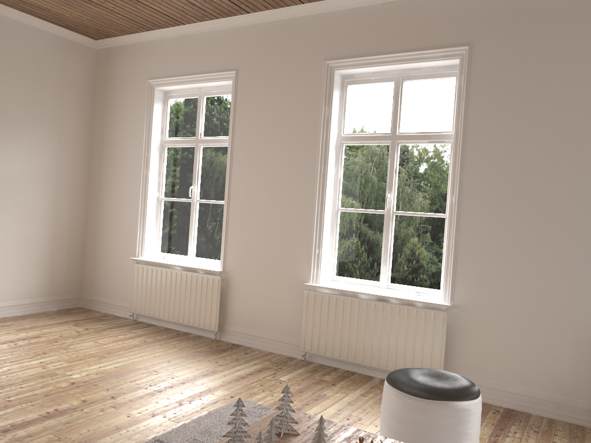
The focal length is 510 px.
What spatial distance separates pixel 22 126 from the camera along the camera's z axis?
529cm

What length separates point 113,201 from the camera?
5.77m

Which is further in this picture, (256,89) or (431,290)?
(256,89)

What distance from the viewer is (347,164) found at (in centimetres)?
452

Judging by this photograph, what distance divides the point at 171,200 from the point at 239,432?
3.85 m

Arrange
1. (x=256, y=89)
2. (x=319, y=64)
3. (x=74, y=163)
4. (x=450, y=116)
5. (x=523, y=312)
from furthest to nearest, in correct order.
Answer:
(x=74, y=163) > (x=256, y=89) > (x=319, y=64) > (x=450, y=116) > (x=523, y=312)

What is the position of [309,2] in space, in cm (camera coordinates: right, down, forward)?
(12, -189, 442)

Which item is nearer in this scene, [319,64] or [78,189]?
[319,64]

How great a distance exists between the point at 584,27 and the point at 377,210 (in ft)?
6.43

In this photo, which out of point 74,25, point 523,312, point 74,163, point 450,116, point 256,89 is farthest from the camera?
point 74,163

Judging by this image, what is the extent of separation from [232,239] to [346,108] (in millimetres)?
1621

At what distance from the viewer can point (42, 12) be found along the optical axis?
511cm

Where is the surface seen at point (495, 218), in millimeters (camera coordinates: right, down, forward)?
(1439, -19, 3684)

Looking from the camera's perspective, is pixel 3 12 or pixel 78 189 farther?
pixel 78 189

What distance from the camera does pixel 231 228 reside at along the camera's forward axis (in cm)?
491

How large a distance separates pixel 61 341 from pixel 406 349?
2966 millimetres

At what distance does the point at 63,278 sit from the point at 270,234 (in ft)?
8.90

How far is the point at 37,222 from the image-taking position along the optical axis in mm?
5498

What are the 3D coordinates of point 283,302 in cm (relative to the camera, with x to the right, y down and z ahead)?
(-11, 73, 459)

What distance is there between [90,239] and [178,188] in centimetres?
131

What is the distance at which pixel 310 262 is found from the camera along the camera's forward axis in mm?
4449

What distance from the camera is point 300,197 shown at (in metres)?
4.52

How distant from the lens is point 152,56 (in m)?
5.51
